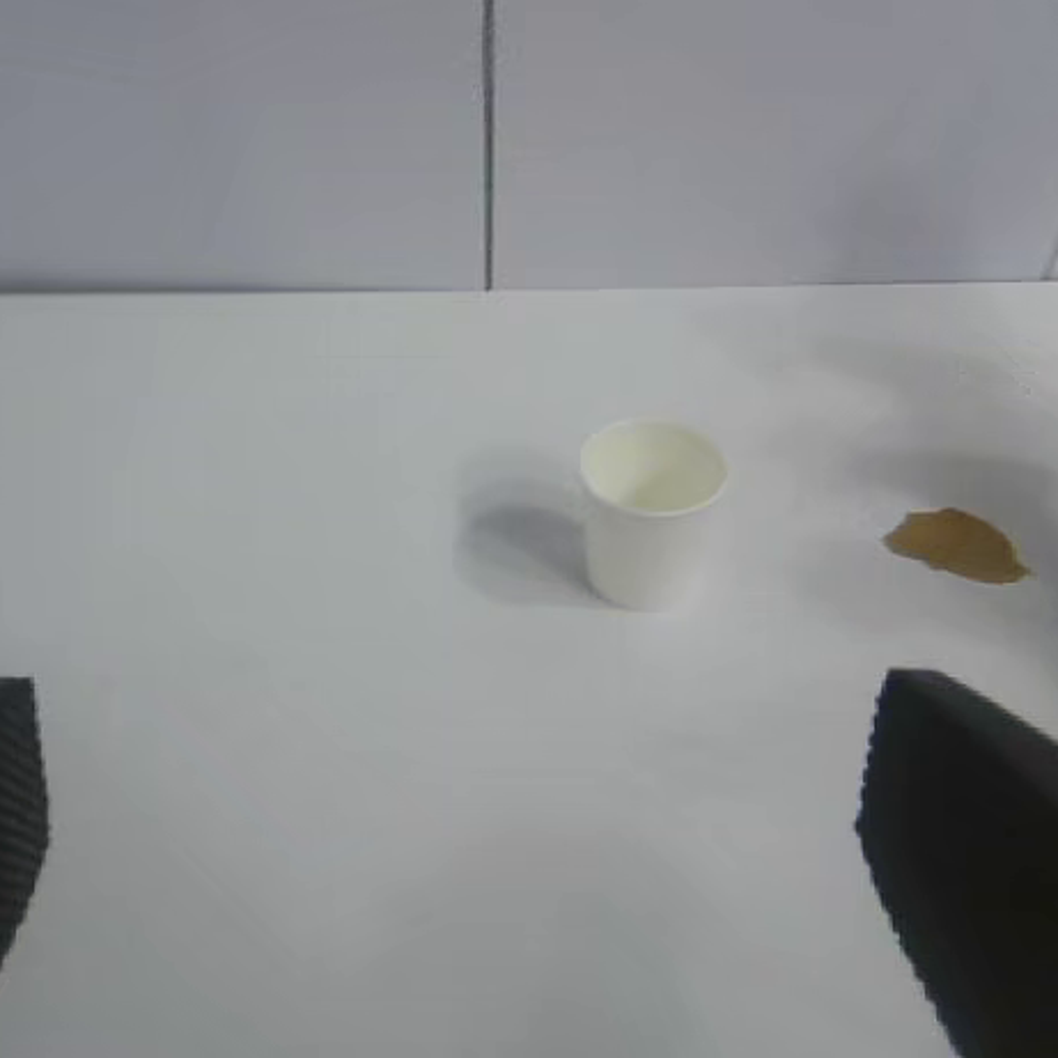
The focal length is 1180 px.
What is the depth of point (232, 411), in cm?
75.4
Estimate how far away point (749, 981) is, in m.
0.48
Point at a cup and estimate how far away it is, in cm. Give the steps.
Location: (648, 473)
Edge pixels: (654, 423), (654, 609)
Apparent span = 609 - 423 = 186 px
Actual span ≈ 9.6 cm
Distance = focal length · actual span / apparent span = 1180 · 9.6 / 186 = 60.9 cm
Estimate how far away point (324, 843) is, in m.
0.52
